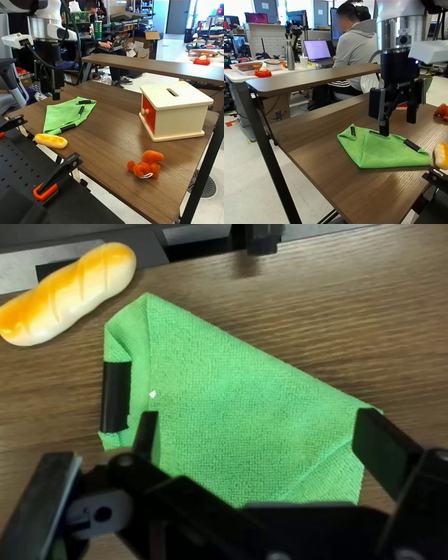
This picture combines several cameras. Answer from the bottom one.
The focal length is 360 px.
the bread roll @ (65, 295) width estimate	34 millimetres
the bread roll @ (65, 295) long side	105 millimetres
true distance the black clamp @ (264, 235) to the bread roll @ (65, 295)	131 millimetres
